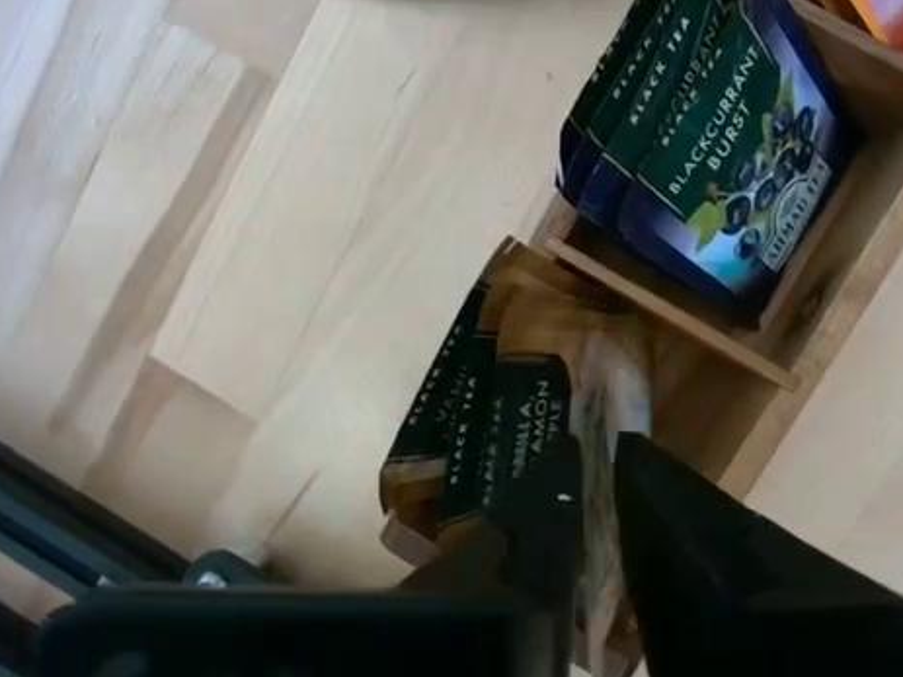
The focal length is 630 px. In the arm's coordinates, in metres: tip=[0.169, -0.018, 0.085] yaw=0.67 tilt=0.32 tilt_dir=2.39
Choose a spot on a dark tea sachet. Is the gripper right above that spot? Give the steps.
Dark tea sachet: pixel (511, 428)
Going straight down, the gripper lands at: (565, 400)
Error right in the picture ~ -0.012 m
Error up in the picture ~ 0.002 m
Picture right, in the arm's axes = (cos(yaw), sin(yaw)) = (cos(0.67), sin(0.67)) = (0.784, 0.621)
Picture up, in the arm's axes = (-sin(yaw), cos(yaw)) = (-0.621, 0.784)
Move = error right * picture right + error up * picture up = -0.012 * (0.784, 0.621) + 0.002 * (-0.621, 0.784) = (-0.011, -0.006) m
Target = tip + move = (0.169, -0.018) + (-0.011, -0.006) = (0.158, -0.024) m
Length of the move = sqrt((-0.011)**2 + (-0.006)**2) = 0.013 m
Lined up (within 0.02 m)? 0.013 < 0.02, so yes
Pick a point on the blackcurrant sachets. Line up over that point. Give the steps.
Blackcurrant sachets: pixel (728, 153)
Going straight down, the gripper lands at: (565, 400)
Error right in the picture ~ 0.038 m
Error up in the picture ~ 0.066 m
Picture right, in the arm's axes = (cos(yaw), sin(yaw)) = (cos(0.67), sin(0.67)) = (0.784, 0.621)
Picture up, in the arm's axes = (-sin(yaw), cos(yaw)) = (-0.621, 0.784)
Move = error right * picture right + error up * picture up = 0.038 * (0.784, 0.621) + 0.066 * (-0.621, 0.784) = (-0.011, 0.075) m
Target = tip + move = (0.169, -0.018) + (-0.011, 0.075) = (0.158, 0.057) m
Length of the move = sqrt((-0.011)**2 + 0.075**2) = 0.076 m
Lined up before moving (within 0.02 m)? 0.076 >= 0.02, so no
